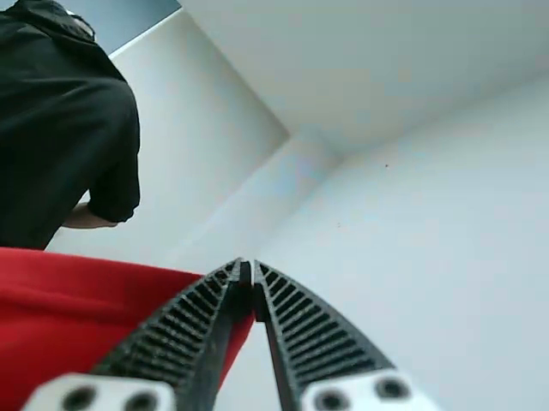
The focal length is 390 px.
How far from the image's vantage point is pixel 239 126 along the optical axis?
1.625m

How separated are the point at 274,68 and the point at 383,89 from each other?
17.95 inches

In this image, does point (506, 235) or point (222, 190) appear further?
point (222, 190)

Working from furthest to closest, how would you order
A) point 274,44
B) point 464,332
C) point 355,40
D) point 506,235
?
point 274,44 → point 355,40 → point 506,235 → point 464,332

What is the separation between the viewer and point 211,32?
1576 millimetres

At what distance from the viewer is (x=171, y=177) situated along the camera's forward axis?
1.507m

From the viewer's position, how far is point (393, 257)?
2.397 ft

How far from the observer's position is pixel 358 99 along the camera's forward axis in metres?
1.297

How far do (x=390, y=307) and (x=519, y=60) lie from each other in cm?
67.2

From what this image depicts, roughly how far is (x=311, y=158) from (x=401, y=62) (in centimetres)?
53.9

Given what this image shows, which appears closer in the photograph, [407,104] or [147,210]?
[407,104]

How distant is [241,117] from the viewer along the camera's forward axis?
1.632 meters

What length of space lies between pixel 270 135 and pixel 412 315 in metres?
1.199

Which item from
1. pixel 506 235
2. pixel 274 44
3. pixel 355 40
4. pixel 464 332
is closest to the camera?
pixel 464 332

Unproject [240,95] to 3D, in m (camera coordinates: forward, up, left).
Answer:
(1.640, 0.441, 0.122)

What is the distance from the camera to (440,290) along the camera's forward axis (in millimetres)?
571

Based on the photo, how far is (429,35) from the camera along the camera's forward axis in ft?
3.246

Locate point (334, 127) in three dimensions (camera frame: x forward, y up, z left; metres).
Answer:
(1.475, 0.276, -0.244)

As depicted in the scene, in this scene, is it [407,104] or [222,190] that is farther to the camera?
[222,190]

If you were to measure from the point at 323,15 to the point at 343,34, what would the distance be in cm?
8.1

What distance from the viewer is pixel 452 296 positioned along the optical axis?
1.788 feet

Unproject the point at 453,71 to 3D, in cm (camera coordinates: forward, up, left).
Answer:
(101.2, 33.3, -47.4)

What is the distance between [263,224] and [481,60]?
0.839 metres
